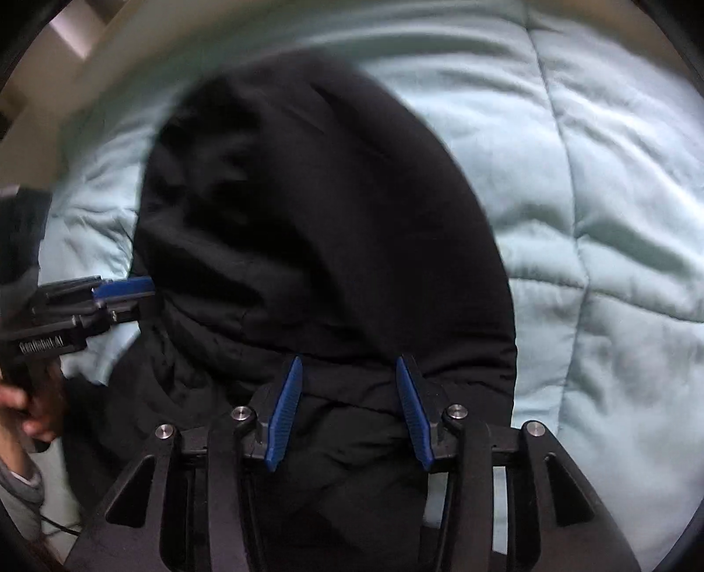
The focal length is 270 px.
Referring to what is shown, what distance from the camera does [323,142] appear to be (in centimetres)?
11.5

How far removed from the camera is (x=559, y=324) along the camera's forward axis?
9.6 cm

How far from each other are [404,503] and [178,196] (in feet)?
0.687

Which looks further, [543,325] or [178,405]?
[178,405]

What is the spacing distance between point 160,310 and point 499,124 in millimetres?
248

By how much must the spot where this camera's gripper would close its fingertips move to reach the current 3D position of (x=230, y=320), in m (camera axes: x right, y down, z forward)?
(-0.064, -0.022, 0.001)

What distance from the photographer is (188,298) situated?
143mm

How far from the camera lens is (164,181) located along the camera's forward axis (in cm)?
14.1

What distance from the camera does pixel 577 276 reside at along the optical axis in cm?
9.6

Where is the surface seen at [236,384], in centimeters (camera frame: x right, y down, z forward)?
(-6.2, 5.0, 13.0)

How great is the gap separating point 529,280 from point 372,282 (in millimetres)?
72

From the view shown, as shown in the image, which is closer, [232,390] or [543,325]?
[543,325]

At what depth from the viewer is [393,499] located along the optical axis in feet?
0.313

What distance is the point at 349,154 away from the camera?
4.54 inches

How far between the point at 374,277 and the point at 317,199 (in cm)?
4.3

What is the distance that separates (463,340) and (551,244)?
0.064 meters

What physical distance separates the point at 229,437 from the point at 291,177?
4.18 inches

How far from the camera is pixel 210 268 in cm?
12.9

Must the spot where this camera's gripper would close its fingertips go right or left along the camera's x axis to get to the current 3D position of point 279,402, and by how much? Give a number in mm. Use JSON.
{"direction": "left", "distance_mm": 25}

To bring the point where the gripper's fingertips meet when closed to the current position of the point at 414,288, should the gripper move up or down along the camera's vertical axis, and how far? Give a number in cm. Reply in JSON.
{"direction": "up", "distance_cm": 3.8}

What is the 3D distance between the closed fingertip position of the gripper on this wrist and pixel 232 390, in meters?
0.069

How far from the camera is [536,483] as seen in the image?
0.142ft

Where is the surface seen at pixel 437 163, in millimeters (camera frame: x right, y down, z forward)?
(38, -57, 108)

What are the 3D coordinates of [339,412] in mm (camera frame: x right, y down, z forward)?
(-6, 55, 115)
